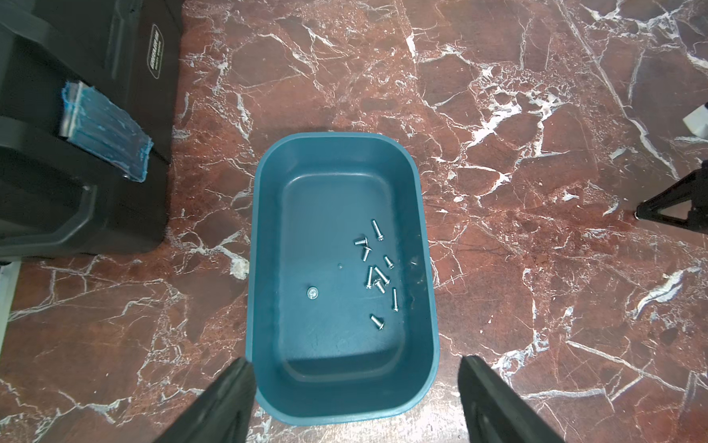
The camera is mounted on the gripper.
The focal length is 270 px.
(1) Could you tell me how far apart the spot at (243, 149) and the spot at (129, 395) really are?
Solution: About 26.5 cm apart.
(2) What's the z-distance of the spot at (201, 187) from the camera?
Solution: The camera is 32.1 cm from the spot at (201, 187).
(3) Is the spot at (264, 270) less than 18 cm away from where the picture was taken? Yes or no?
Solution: no
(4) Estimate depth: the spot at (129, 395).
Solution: 26.4 cm from the camera.
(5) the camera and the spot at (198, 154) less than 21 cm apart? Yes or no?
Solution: no
